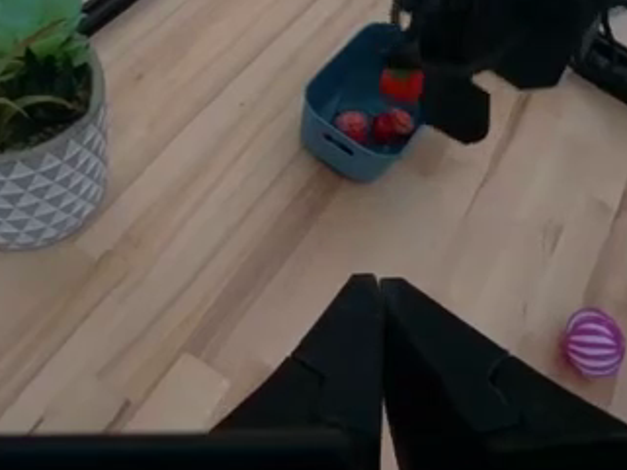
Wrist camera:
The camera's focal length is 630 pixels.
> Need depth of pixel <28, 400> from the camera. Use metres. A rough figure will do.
0.43 metres
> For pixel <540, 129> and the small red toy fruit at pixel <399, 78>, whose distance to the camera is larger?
Pixel <540, 129>
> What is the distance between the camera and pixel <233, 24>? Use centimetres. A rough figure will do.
64 centimetres
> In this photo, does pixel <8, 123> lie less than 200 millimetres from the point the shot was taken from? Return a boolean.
False
